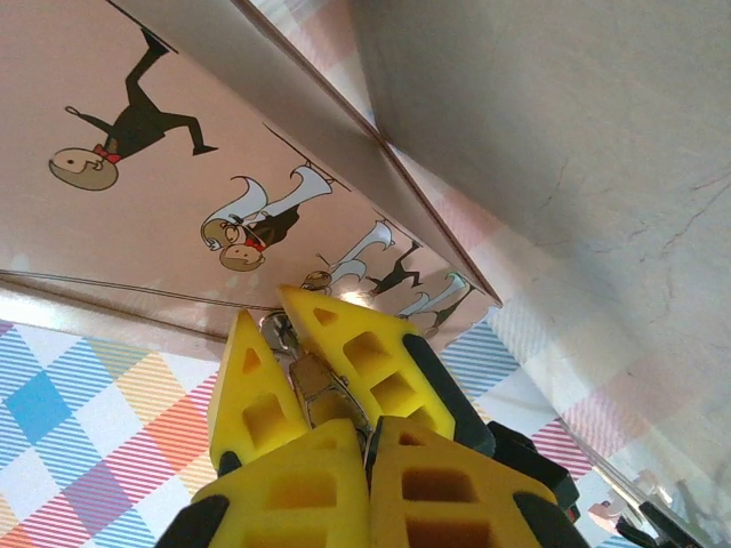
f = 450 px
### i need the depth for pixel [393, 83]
8.6 inches

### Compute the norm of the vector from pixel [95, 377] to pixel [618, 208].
31.1 inches

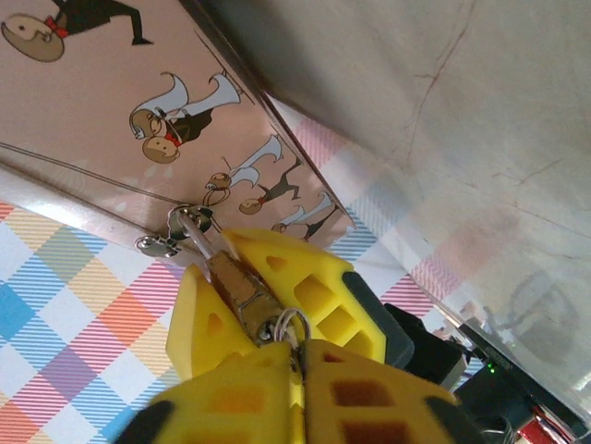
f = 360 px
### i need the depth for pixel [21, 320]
28.6 inches

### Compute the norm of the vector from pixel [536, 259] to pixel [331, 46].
3.5 inches

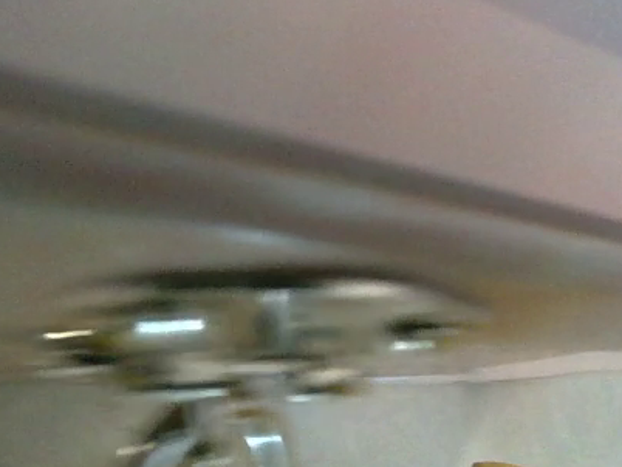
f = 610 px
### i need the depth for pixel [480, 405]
5.4 inches

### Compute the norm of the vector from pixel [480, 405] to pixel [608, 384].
2.0 inches

